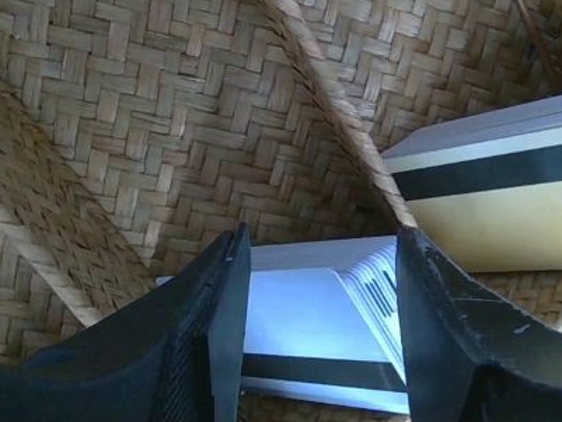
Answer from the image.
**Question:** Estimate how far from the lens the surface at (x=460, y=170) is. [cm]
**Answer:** About 19.9 cm.

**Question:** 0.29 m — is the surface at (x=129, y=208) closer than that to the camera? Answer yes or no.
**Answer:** Yes.

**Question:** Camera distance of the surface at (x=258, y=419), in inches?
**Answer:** About 9.3 in.

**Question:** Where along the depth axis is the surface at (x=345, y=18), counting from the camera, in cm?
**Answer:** About 20.6 cm.

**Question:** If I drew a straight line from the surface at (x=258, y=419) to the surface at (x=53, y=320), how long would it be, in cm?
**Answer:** About 8.5 cm.

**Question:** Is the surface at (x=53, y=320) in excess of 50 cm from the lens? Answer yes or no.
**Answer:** No.

